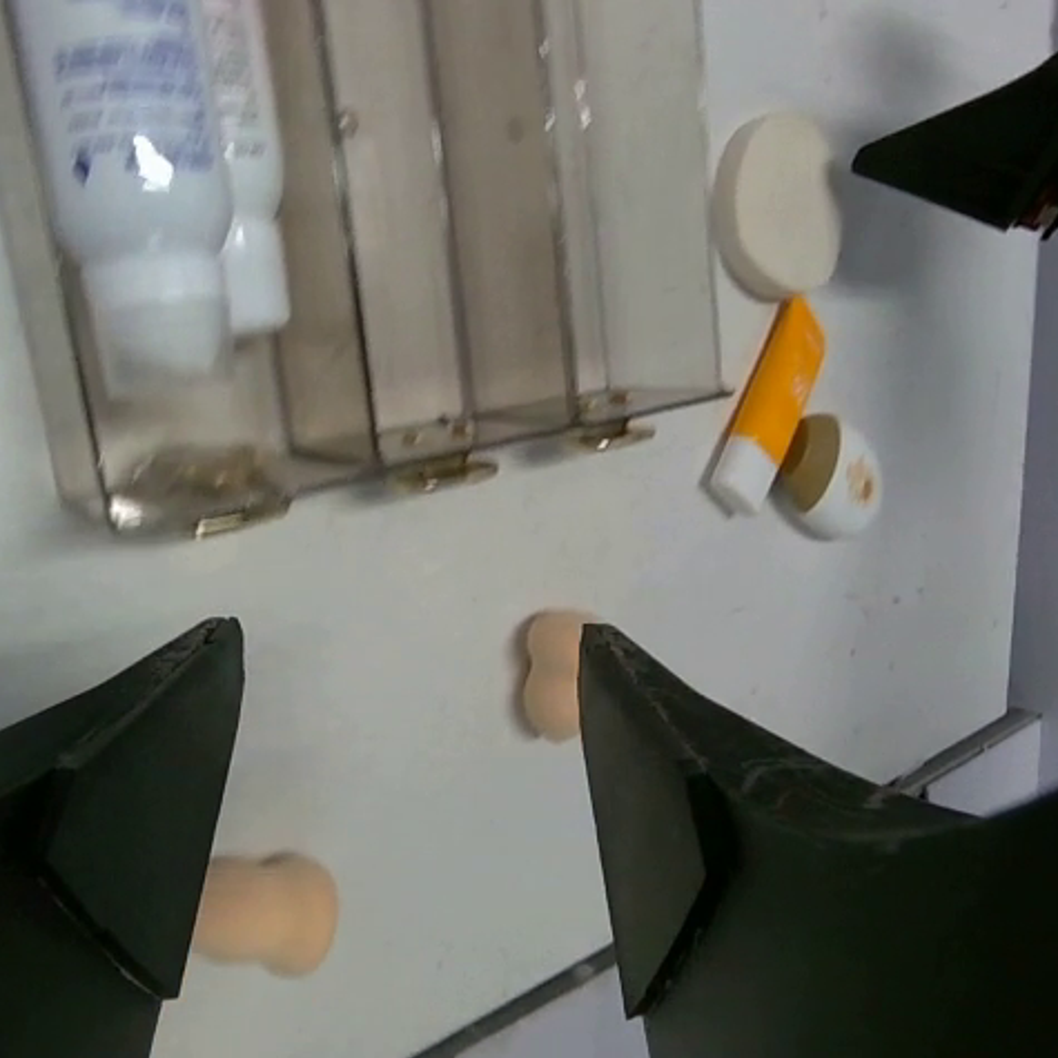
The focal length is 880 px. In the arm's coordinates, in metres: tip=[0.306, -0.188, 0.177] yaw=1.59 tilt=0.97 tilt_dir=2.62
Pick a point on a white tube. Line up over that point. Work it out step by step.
White tube: at (114, 67)
Where the gripper would land: (117, 554)
Gap right in the picture ≈ -0.022 m
Gap up in the picture ≈ 0.115 m
Picture right, in the arm's axes = (cos(yaw), sin(yaw)) = (cos(1.59), sin(1.59)) = (-0.019, 1.000)
Picture up, in the arm's axes = (-sin(yaw), cos(yaw)) = (-1.000, -0.019)
Move = gap right × picture right + gap up × picture up = -0.022 × (-0.019, 1.000) + 0.115 × (-1.000, -0.019) = (-0.115, -0.024) m
New position = tip + move = (0.306, -0.188) + (-0.115, -0.024) = (0.191, -0.212) m
Distance to move = √((-0.115)² + (-0.024)²) = 0.117 m
Lined up already (within 0.02 m)? 0.117 ≥ 0.02, so no
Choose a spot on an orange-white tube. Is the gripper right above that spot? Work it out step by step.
Orange-white tube: at (789, 368)
Where the gripper would land: (117, 554)
Gap right in the picture ≈ 0.329 m
Gap up in the picture ≈ 0.077 m
Picture right, in the arm's axes = (cos(yaw), sin(yaw)) = (cos(1.59), sin(1.59)) = (-0.019, 1.000)
Picture up, in the arm's axes = (-sin(yaw), cos(yaw)) = (-1.000, -0.019)
Move = gap right × picture right + gap up × picture up = 0.329 × (-0.019, 1.000) + 0.077 × (-1.000, -0.019) = (-0.083, 0.328) m
New position = tip + move = (0.306, -0.188) + (-0.083, 0.328) = (0.223, 0.140) m
Distance to move = √((-0.083)² + 0.328²) = 0.338 m
Lined up (within 0.02 m)? 0.338 ≥ 0.02, so no
